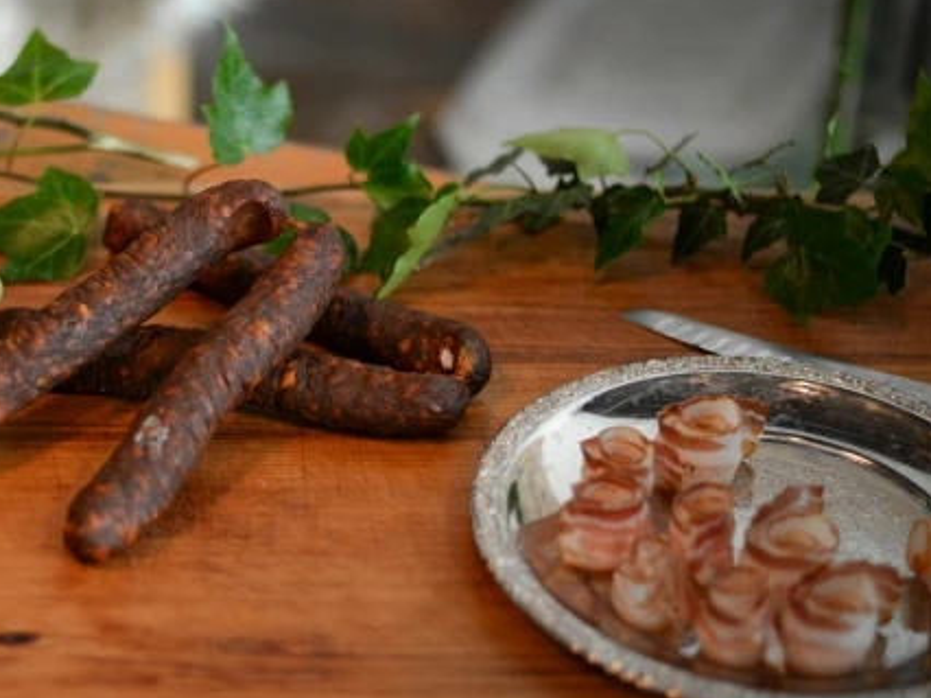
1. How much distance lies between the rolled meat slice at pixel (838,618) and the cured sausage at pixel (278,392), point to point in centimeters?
Looks like 22.8 cm.
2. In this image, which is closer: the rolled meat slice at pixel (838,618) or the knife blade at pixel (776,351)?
The rolled meat slice, I think.
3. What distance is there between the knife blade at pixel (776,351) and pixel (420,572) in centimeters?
Around 20.2 cm, point to point.
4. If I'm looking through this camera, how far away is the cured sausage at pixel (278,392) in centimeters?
I'd say 87.8 cm.
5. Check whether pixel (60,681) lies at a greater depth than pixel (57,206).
no
